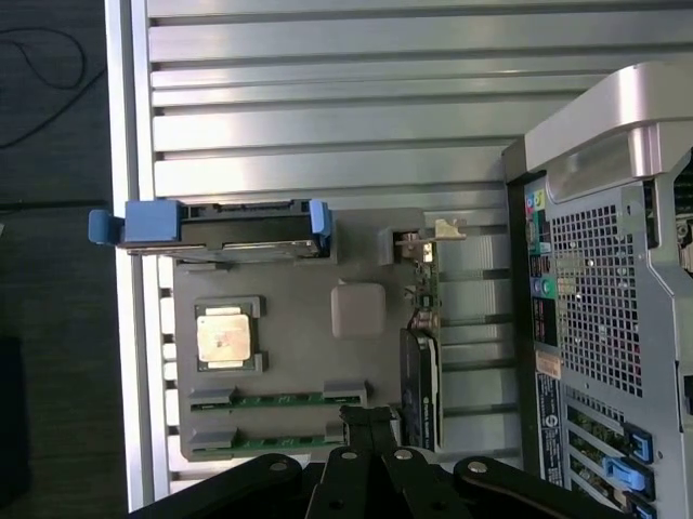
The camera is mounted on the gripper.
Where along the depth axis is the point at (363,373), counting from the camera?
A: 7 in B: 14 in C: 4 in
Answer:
B
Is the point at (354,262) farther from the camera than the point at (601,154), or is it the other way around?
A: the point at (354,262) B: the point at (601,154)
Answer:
A
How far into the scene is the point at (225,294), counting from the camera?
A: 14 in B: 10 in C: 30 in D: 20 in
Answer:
A
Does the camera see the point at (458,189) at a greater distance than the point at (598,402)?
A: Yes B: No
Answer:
A
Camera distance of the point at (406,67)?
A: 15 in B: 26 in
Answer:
A
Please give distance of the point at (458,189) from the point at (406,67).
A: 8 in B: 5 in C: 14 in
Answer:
B
